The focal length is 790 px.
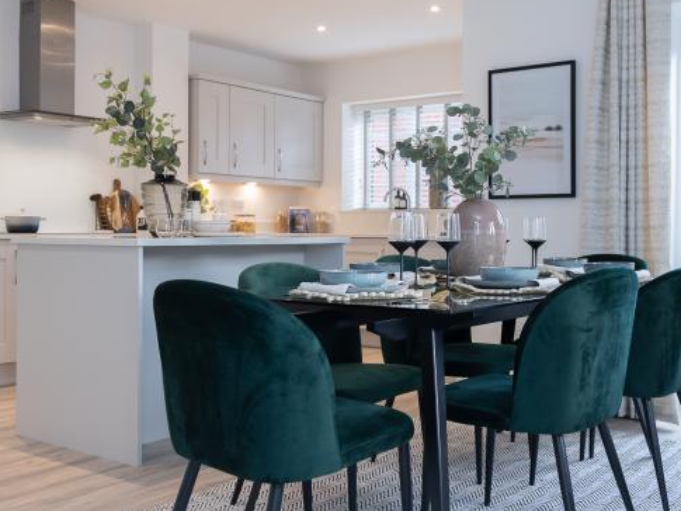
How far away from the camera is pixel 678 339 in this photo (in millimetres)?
2602

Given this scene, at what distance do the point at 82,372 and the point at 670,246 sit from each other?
2849 mm

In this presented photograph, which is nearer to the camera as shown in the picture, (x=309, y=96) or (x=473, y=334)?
(x=473, y=334)

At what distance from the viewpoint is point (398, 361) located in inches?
136

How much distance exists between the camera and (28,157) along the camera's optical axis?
5.84 metres

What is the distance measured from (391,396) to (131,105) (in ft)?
5.45

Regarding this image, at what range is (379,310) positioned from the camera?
6.63ft

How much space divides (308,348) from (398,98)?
5507mm

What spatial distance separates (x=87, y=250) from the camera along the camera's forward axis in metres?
3.47

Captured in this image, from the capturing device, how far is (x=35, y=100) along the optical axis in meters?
5.60

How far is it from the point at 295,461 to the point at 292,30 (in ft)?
16.8

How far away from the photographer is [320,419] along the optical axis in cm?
181

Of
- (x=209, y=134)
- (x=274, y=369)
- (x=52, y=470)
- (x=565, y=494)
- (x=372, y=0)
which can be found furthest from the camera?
(x=209, y=134)

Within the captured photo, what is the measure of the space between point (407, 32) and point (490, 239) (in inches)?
156

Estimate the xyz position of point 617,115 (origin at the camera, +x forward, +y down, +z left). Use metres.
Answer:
(3.98, -0.73, -1.45)

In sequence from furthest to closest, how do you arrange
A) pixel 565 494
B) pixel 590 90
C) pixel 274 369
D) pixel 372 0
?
pixel 372 0, pixel 590 90, pixel 565 494, pixel 274 369

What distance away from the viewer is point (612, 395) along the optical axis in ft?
7.32

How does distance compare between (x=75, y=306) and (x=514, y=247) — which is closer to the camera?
(x=75, y=306)

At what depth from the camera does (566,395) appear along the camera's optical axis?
6.84ft

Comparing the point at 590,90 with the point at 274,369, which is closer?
the point at 274,369

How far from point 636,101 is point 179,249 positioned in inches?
93.7

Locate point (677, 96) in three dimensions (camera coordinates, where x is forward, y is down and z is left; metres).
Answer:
(4.05, -0.86, -1.82)

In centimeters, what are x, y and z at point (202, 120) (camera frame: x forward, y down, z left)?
(654, -110, 109)
